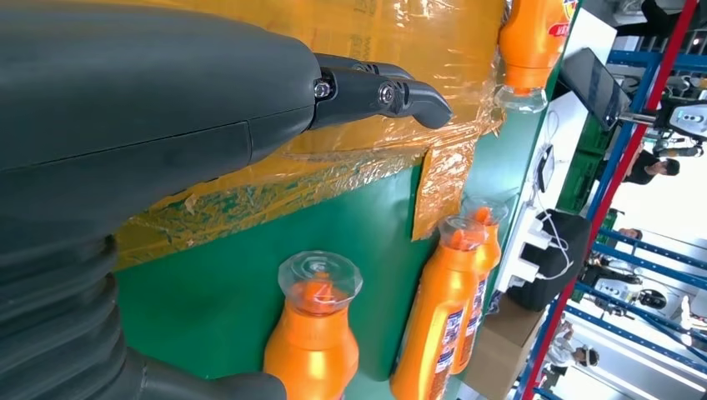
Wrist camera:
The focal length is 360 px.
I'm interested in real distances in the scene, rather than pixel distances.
Question: Now find how far the spot at (297, 363) is from the spot at (528, 104). Roughly is fine.
Answer: ~42 centimeters

Question: Of the spot at (297, 363) and the spot at (528, 104), which sits deeper in the scene?
Answer: the spot at (528, 104)

